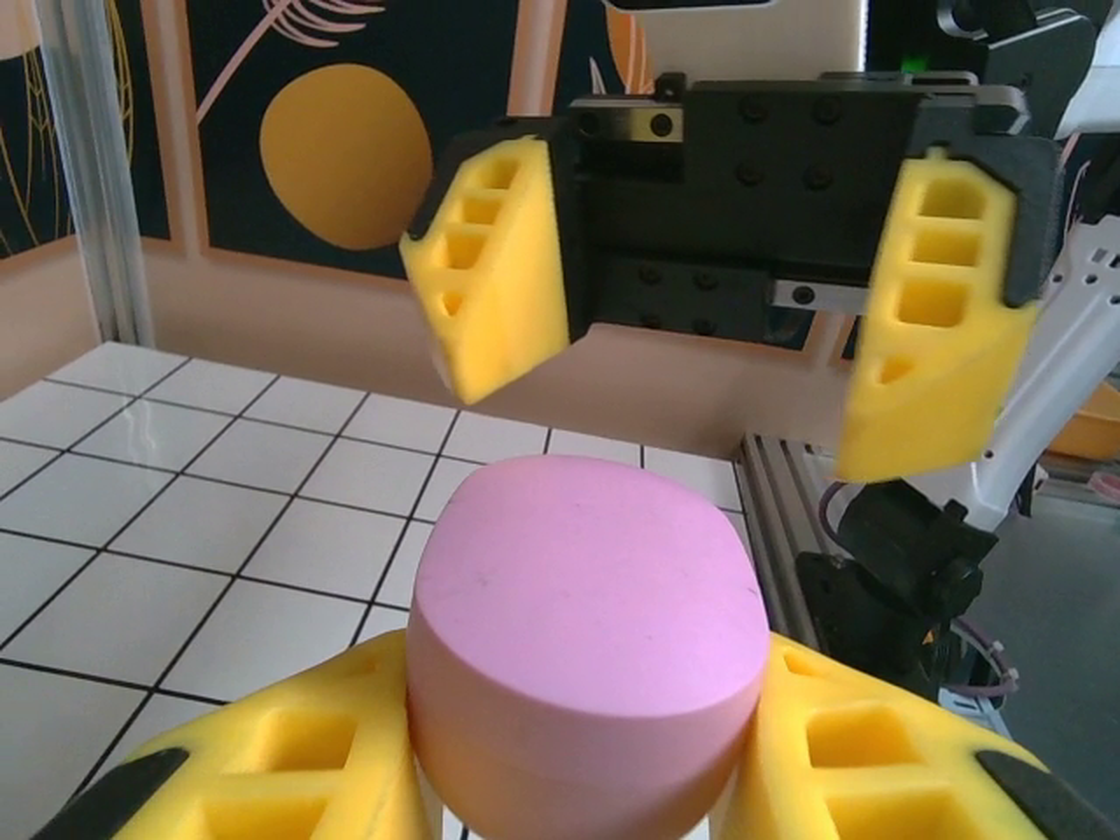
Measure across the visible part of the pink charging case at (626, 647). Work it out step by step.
Actual size ≈ 3.7 cm
Endpoints: (406, 647), (767, 647)
Apparent size = 767 - 406 = 361 px
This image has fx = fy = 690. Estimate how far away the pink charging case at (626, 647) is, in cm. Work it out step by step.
Distance from the camera = focal length * actual size / apparent size = 690 * 3.7 / 361 = 7.1 cm
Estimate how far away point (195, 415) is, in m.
0.662
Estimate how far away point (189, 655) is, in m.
0.434
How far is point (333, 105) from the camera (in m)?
0.675
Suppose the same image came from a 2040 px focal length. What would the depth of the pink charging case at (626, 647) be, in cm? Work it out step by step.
Distance from the camera = focal length * actual size / apparent size = 2040 * 3.7 / 361 = 20.9 cm
